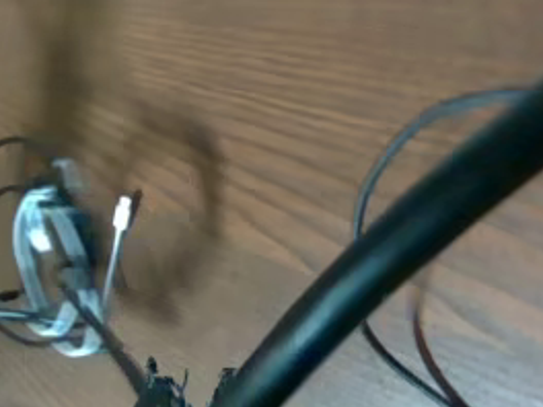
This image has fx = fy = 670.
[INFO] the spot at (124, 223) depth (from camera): 47.6 cm.
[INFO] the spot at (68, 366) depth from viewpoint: 49.9 cm.
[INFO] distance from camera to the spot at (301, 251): 38.1 cm.
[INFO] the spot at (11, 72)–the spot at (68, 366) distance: 28.1 cm.
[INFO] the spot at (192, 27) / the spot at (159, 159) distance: 9.3 cm.
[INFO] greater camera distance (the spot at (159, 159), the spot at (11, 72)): The spot at (11, 72).
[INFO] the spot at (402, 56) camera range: 35.6 cm.
